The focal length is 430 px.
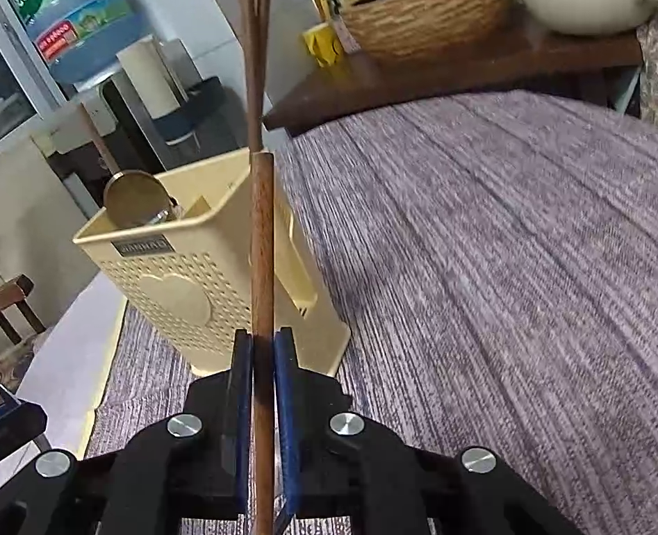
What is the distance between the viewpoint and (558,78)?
60.0 centimetres

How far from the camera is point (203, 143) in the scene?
3.028ft

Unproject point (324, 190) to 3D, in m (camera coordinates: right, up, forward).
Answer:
(-0.004, 0.090, 0.498)

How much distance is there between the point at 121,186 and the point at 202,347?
0.433 ft

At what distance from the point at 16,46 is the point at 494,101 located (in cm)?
116.7

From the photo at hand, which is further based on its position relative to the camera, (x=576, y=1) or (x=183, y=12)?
(x=183, y=12)

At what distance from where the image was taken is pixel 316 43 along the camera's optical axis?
1.00 meters

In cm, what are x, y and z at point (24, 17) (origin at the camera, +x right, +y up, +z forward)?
(-67.7, 56.9, 66.6)

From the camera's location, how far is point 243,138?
105.3 centimetres

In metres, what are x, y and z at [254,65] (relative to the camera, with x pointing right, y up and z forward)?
(-0.037, 0.106, 0.205)

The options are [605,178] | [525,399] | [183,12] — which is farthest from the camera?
[183,12]

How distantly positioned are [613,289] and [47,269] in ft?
3.75

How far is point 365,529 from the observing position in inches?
2.35

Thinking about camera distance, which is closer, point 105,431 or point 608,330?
point 608,330

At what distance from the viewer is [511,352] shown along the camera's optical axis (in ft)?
0.82

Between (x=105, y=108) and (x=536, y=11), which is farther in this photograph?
(x=105, y=108)

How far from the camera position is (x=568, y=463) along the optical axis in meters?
0.18

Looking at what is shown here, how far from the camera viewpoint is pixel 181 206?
29.0cm

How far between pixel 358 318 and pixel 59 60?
2.955 ft

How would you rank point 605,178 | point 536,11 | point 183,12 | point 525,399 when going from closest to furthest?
point 525,399
point 605,178
point 536,11
point 183,12

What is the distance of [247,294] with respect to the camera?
0.741ft

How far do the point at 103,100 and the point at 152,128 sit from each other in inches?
5.12

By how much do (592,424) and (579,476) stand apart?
0.03 meters
